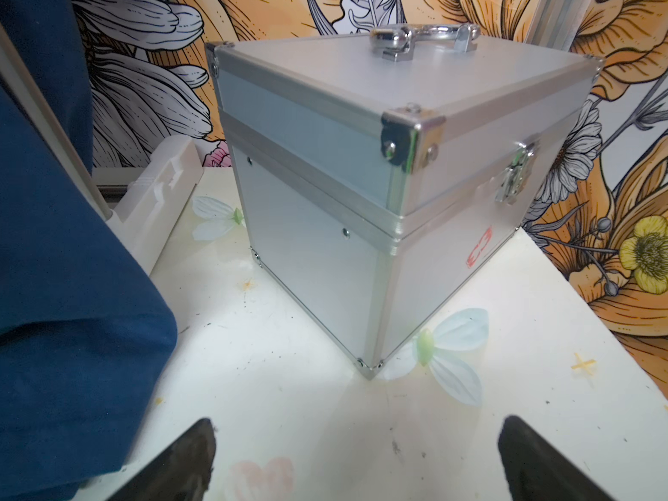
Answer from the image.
The gripper's vertical error to the metal case located at x=331, y=174, expressed in its own frame, is 63 mm up.
The distance from the camera to the metal case located at x=331, y=174 is 133 mm.
The arm's lateral step to align the jaws with the metal case located at x=331, y=174 is 13 mm left.
